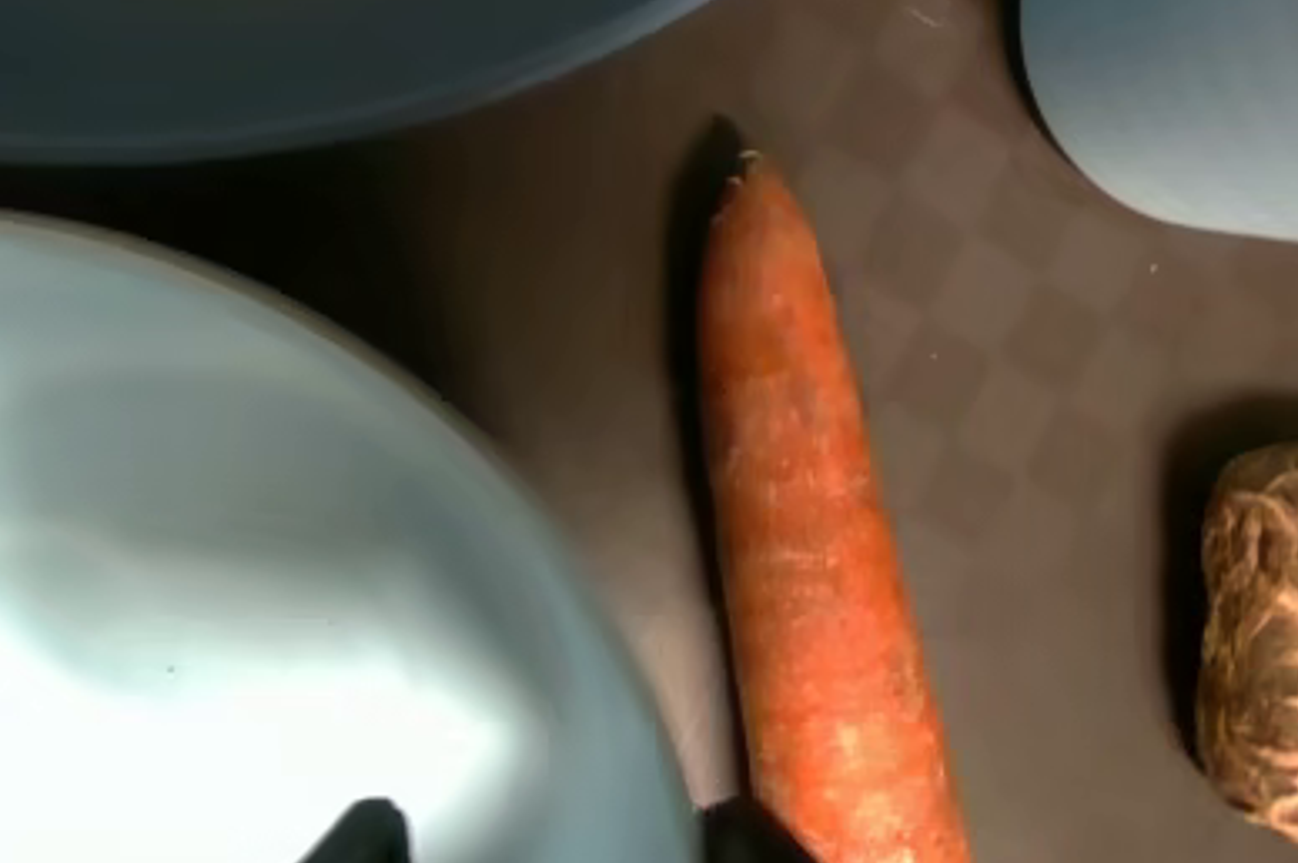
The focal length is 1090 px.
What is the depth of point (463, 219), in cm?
13.7
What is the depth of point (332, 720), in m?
0.13
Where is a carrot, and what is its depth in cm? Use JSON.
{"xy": [841, 724], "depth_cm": 12.9}
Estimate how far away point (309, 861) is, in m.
0.08
